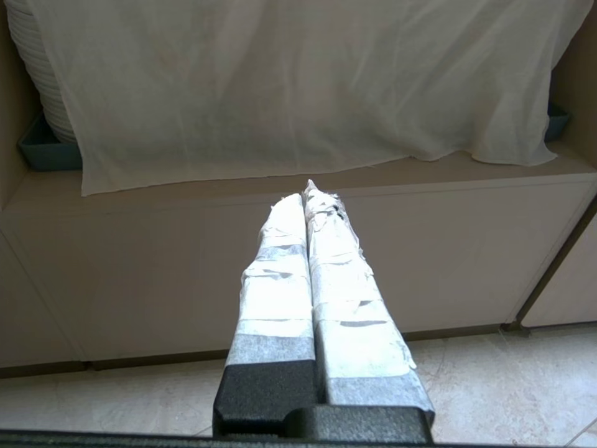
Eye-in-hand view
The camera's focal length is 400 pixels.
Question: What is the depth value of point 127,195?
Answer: about 50.3 cm

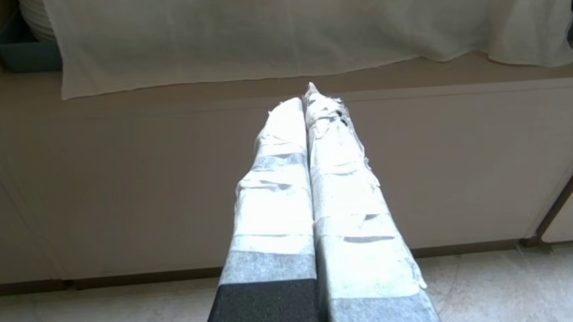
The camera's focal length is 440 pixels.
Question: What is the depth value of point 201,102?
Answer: about 50.3 cm

